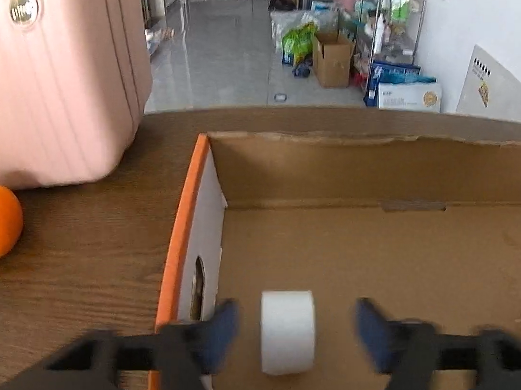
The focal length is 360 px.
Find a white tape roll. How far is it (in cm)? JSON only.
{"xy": [288, 325], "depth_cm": 16.5}
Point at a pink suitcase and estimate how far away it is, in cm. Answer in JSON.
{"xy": [34, 55], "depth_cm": 18.1}
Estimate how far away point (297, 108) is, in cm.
38.1
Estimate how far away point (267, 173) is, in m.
0.25
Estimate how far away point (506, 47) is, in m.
0.95
